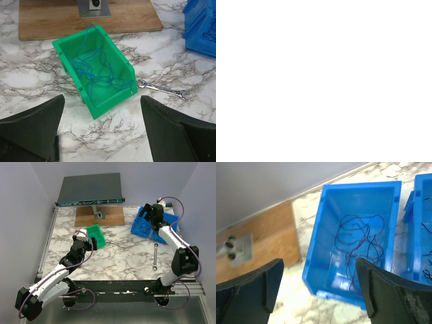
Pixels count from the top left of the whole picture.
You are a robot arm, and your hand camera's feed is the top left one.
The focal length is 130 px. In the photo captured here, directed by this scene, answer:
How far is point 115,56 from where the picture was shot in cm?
30.6

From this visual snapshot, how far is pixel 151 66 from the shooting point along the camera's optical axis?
0.385 m

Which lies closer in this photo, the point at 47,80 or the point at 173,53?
the point at 47,80

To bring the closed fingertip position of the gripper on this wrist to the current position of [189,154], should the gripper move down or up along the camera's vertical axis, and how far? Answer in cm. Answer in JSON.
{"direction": "down", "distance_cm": 1.8}

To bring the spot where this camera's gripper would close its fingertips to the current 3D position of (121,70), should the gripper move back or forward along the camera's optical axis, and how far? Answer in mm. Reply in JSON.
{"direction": "forward", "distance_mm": 168}

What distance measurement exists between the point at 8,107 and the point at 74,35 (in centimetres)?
21.5

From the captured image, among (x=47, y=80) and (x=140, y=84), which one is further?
(x=140, y=84)

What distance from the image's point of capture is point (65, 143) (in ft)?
0.907

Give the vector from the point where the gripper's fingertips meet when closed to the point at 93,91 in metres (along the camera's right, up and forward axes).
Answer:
(-0.031, -0.003, 0.178)

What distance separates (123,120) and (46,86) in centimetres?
20.3

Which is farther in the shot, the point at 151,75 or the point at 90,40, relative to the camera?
the point at 151,75

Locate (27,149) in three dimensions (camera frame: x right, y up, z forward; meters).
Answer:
(-0.050, -0.041, 0.081)

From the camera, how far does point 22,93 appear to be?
0.999 ft

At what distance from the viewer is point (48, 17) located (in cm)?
38.6

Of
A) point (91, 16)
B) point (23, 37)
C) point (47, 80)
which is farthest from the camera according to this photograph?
point (91, 16)

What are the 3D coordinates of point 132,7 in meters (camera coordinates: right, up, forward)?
(0.085, 0.264, 0.459)

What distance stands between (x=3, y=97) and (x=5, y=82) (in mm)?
37

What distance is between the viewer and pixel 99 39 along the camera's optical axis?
0.328 metres

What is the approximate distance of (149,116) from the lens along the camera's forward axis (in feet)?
0.402

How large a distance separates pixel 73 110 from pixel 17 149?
23.7 centimetres

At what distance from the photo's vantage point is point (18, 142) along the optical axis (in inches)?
2.82

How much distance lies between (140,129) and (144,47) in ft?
0.802

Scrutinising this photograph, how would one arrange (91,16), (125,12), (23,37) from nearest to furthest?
(23,37) < (91,16) < (125,12)

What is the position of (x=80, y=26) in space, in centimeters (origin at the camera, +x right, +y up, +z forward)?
(-8.4, 16.7, 39.1)

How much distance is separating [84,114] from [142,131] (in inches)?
5.66

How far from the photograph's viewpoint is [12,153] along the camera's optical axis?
68mm

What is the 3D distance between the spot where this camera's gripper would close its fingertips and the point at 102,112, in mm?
137
